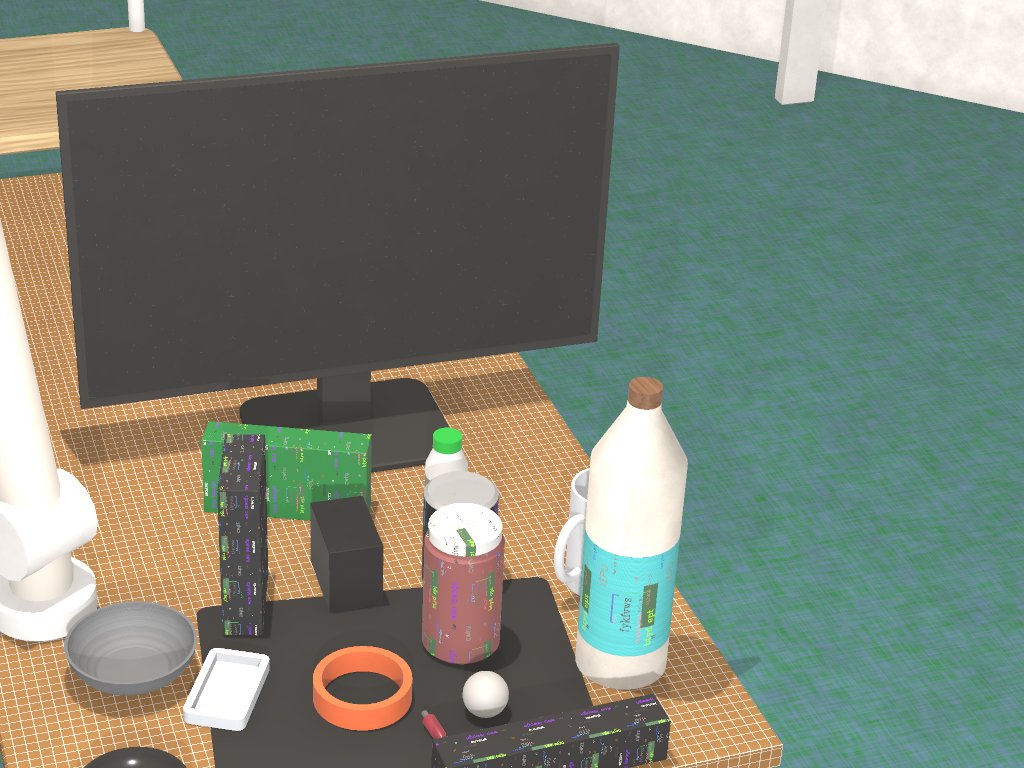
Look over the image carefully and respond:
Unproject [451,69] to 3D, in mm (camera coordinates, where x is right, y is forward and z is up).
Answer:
(-62, 2097, 322)

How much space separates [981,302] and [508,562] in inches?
80.39

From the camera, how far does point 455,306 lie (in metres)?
2.248

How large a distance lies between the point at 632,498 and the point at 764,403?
5.799ft

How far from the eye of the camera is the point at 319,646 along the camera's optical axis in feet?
6.472

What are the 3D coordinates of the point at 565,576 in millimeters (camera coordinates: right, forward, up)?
(53, 2023, -190)

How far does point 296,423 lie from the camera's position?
228.9 centimetres

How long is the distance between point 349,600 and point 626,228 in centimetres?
218.5

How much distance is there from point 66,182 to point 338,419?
431 mm

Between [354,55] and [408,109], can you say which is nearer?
[408,109]

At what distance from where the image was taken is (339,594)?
200.9 cm

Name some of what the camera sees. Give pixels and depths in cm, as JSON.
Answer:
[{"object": "monitor", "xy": [336, 231], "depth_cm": 215.2}, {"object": "box", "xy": [295, 466], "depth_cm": 211.3}]

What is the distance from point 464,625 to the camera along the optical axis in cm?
192.7

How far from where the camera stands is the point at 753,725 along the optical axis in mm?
1903

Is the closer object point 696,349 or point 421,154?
point 421,154

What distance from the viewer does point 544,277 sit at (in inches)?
89.19

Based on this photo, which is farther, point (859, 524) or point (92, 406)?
point (859, 524)

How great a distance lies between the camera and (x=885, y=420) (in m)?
3.529
